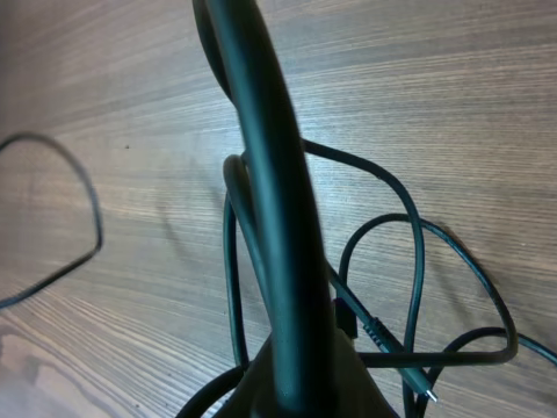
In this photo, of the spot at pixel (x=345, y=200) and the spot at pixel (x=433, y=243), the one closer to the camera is the spot at pixel (x=433, y=243).
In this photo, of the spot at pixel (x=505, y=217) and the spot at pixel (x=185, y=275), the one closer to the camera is the spot at pixel (x=505, y=217).
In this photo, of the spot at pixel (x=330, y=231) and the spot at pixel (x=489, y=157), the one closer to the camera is the spot at pixel (x=489, y=157).
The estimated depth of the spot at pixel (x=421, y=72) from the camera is 28 centimetres.
